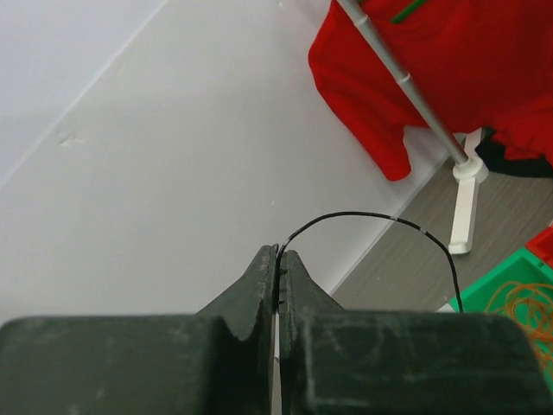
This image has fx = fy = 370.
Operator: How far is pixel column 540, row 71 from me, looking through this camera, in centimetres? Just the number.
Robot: 55.9
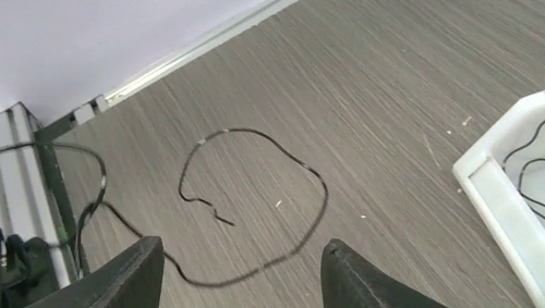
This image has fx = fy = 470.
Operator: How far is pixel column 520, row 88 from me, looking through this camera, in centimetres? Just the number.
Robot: 40.0
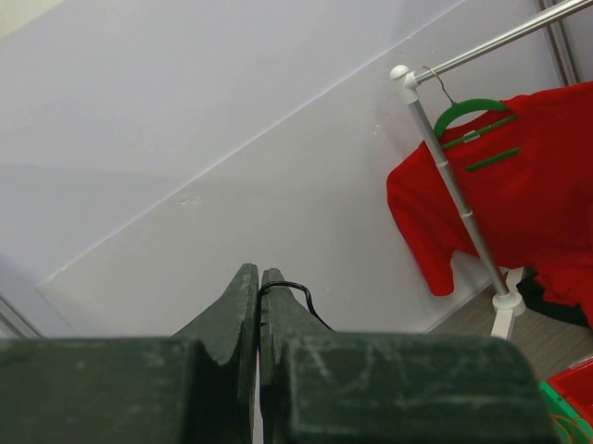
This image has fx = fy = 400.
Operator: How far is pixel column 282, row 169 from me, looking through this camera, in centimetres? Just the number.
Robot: 77.5
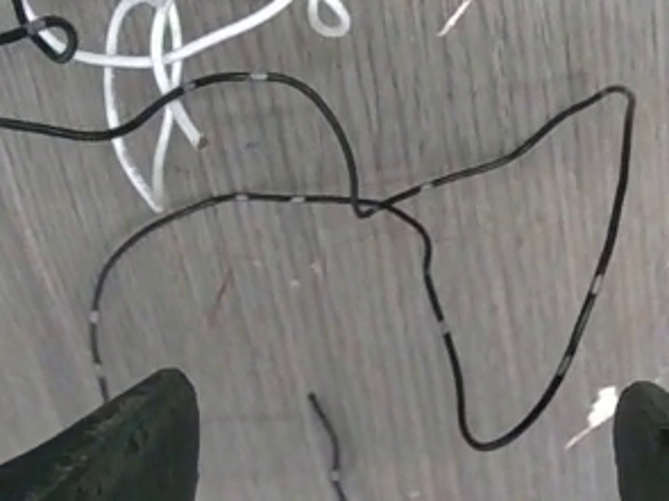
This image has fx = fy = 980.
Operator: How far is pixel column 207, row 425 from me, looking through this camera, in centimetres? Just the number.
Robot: 24.3
